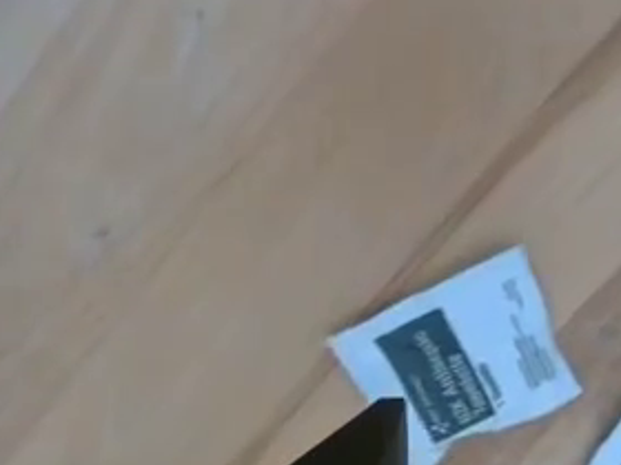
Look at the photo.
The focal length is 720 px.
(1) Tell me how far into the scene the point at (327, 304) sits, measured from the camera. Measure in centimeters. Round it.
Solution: 19 centimeters
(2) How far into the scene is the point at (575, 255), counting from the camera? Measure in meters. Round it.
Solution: 0.18 meters
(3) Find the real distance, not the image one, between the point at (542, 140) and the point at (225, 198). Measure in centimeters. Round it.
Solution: 8 centimeters
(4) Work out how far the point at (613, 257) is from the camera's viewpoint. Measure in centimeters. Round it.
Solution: 18 centimeters
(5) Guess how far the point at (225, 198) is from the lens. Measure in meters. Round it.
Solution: 0.18 meters
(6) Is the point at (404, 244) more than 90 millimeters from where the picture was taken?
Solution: yes
